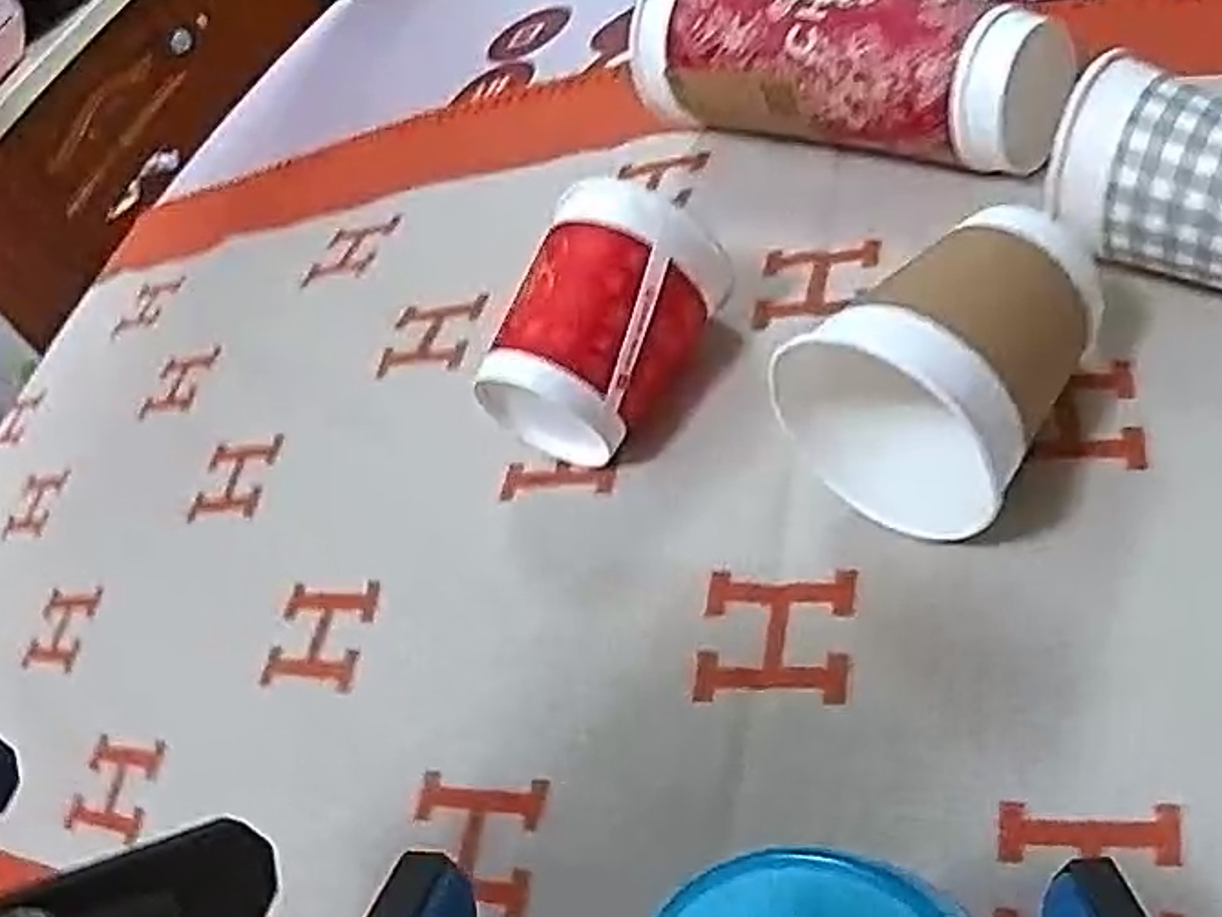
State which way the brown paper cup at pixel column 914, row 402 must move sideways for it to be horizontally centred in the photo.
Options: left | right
left
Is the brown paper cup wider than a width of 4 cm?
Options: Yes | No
Yes
